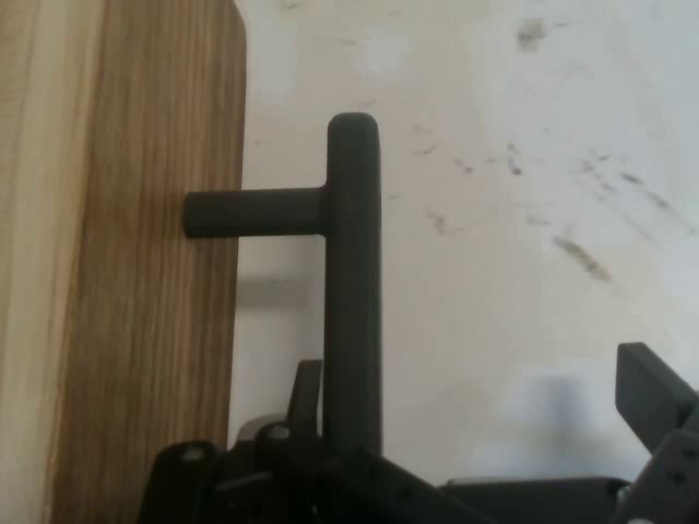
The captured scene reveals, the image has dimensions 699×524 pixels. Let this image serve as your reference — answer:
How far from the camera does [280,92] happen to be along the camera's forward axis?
264 millimetres

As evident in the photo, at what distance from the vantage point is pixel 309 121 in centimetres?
25.9

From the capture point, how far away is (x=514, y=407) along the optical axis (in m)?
0.221

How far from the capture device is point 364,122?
6.87 inches

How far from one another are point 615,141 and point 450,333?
0.094 meters

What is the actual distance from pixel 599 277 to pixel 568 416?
49mm

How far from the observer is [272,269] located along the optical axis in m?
0.242

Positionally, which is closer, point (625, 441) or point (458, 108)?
point (625, 441)

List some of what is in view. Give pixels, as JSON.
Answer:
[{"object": "handle", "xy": [352, 296]}]

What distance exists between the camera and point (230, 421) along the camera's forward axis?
228 mm

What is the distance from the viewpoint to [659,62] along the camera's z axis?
0.819ft

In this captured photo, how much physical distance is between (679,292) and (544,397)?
0.193 feet

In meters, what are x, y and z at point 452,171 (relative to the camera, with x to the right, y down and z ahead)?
(0.038, -0.033, 0.247)

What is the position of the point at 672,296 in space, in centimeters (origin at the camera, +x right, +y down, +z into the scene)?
(10.9, 1.2, 22.6)

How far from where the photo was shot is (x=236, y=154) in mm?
247

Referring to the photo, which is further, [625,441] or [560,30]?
[560,30]

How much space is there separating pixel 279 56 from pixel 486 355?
144 millimetres
